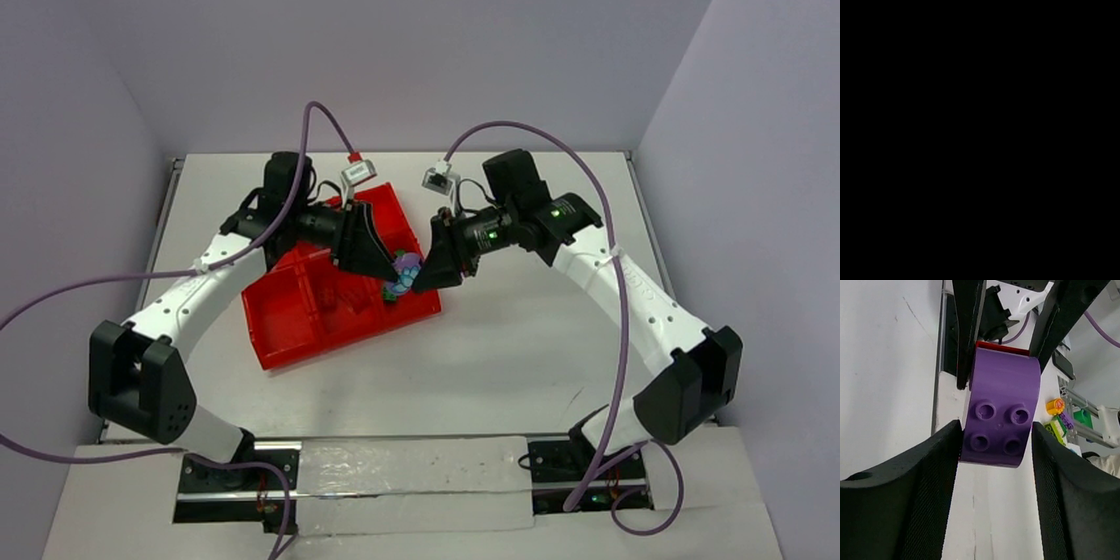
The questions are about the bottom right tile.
### Does the width of the purple brick at (1001, 388) exceed 1 centimeter?
yes

### what length is the purple brick at (1001, 388)
In centimetres, please.
6.6

### The purple brick at (1001, 388) is how far from the camera? In centimetres, please.
12.3

